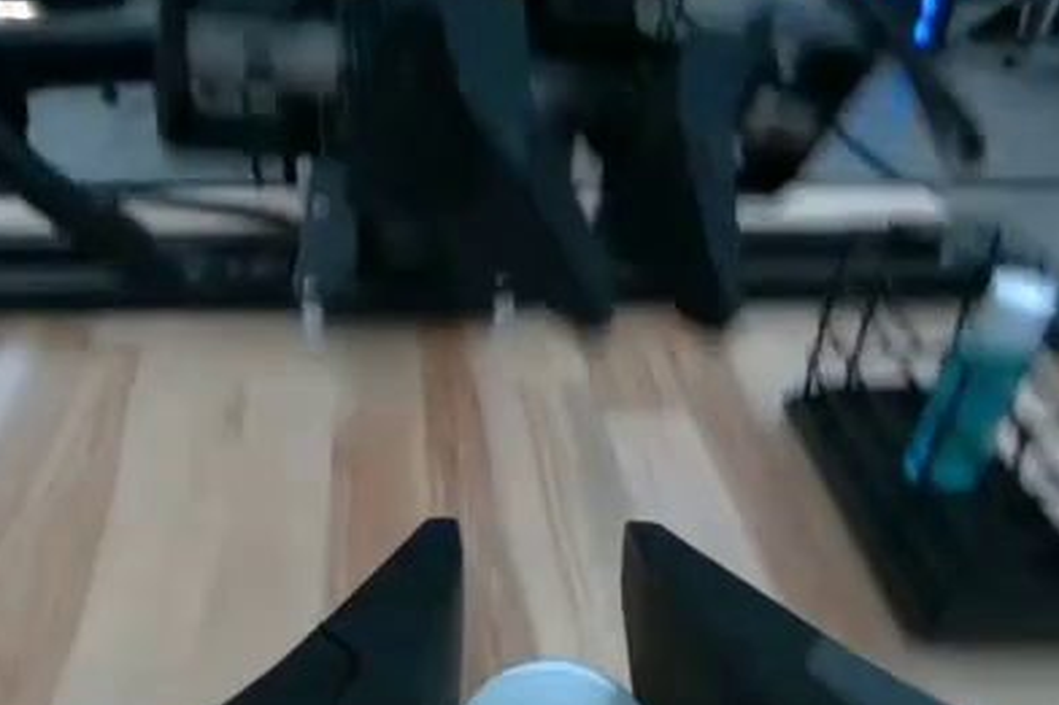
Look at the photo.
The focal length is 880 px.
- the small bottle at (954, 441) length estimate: 9.5 centimeters.
